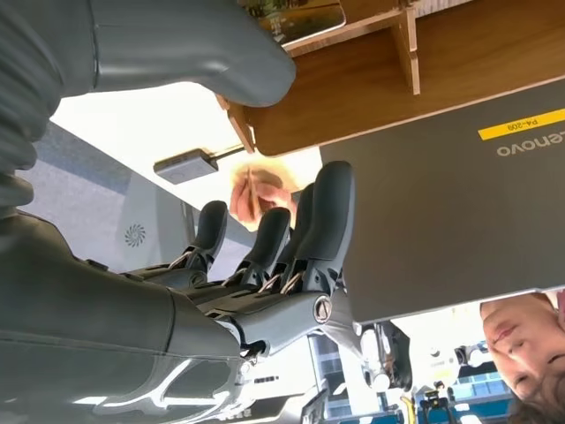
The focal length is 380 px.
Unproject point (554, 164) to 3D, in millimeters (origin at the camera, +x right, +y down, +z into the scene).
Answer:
(215, -37, 292)

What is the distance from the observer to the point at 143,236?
4.920 ft

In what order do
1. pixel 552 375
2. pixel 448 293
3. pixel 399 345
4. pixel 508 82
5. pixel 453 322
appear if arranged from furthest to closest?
pixel 399 345
pixel 453 322
pixel 552 375
pixel 448 293
pixel 508 82

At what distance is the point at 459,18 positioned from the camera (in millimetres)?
215

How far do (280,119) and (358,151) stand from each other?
0.494 feet

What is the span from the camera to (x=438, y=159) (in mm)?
328

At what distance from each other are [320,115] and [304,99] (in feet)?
0.051

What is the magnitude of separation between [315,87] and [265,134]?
42 millimetres

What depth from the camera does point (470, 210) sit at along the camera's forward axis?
29.4cm

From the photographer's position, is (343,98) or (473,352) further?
(473,352)

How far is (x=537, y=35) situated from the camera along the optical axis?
0.200m

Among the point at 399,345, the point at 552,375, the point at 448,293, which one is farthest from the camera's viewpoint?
the point at 399,345

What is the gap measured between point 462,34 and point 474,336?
777 mm

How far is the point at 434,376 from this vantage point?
188.5cm

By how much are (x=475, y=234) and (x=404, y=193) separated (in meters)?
0.065

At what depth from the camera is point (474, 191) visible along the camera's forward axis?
11.90 inches

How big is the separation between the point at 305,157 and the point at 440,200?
10.80 inches

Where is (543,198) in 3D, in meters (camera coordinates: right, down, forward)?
(0.198, -0.010, 0.281)

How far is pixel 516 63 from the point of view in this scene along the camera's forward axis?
0.653 ft

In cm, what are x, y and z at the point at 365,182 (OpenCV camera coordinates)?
(7.5, -2.6, 33.8)

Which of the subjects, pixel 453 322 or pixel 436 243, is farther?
pixel 453 322

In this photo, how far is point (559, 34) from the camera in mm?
197

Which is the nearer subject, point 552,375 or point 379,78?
point 379,78
